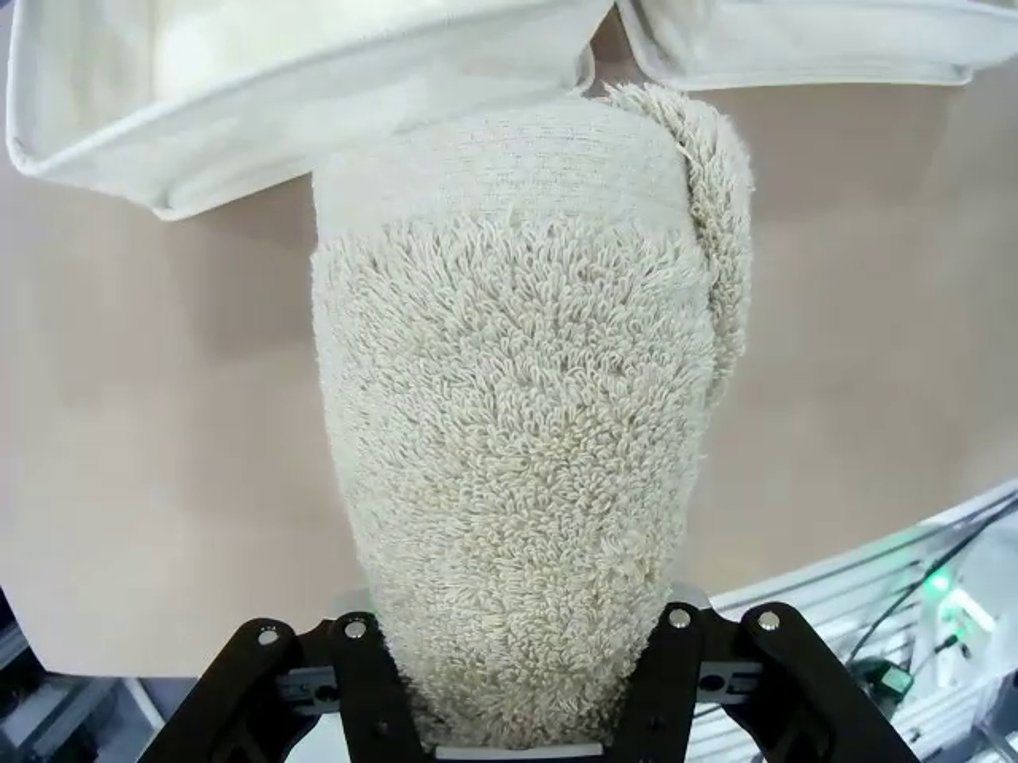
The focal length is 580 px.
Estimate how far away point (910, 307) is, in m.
0.324
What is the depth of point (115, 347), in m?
0.324
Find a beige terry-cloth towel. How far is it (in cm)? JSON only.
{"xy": [532, 271], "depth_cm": 7.8}
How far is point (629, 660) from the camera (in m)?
0.094
